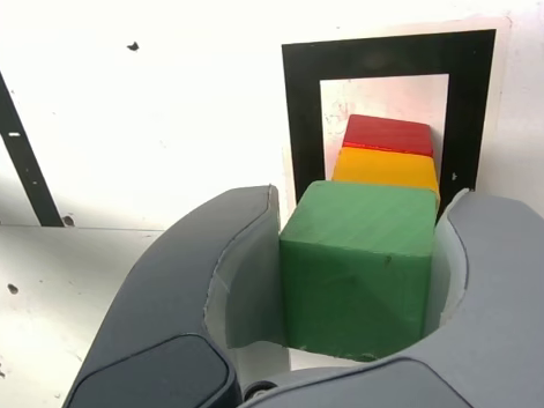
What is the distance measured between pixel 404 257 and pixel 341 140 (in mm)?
144

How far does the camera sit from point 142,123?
26.5cm

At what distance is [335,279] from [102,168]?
0.216 metres

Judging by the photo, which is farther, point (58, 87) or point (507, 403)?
point (58, 87)

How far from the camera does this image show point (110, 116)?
268mm

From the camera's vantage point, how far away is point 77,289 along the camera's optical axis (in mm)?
348

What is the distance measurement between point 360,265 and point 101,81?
207 millimetres

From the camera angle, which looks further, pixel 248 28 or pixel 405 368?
pixel 248 28

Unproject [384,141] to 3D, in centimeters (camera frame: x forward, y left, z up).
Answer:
(20.4, -5.0, 2.8)

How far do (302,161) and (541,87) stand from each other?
0.120 metres

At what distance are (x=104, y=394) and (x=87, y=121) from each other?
0.778 feet

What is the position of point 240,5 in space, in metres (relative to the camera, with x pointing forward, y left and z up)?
(0.222, 0.015, 0.095)

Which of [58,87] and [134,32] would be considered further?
[58,87]

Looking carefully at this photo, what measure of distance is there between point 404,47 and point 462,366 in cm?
18.5

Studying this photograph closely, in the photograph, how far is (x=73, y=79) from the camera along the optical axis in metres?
0.262

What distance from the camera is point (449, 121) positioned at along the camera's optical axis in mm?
225

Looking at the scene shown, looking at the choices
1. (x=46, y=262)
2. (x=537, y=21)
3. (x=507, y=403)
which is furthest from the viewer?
(x=46, y=262)

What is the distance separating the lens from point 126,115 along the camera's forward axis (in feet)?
0.869

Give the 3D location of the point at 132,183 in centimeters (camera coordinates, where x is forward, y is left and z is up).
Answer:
(28.7, 8.8, 1.3)

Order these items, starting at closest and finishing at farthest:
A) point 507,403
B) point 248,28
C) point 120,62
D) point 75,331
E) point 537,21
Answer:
point 507,403
point 537,21
point 248,28
point 120,62
point 75,331

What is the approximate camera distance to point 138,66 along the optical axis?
9.81 inches

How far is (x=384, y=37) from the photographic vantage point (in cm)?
21.4

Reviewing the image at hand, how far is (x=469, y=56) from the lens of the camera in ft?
0.687
